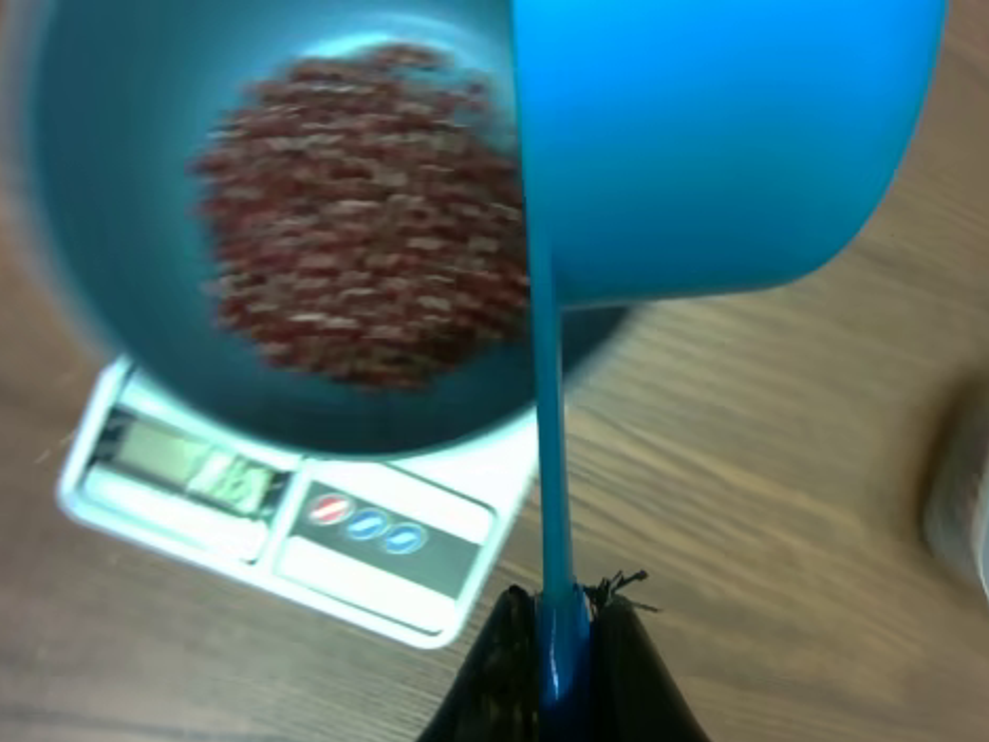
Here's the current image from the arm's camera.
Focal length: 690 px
teleop check: sideways distance from claw to the scale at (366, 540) (meters)?
Left 0.081 m
How far ahead of your fingertips is the scale, counting only the way the gripper faces (meters)?
0.133 m
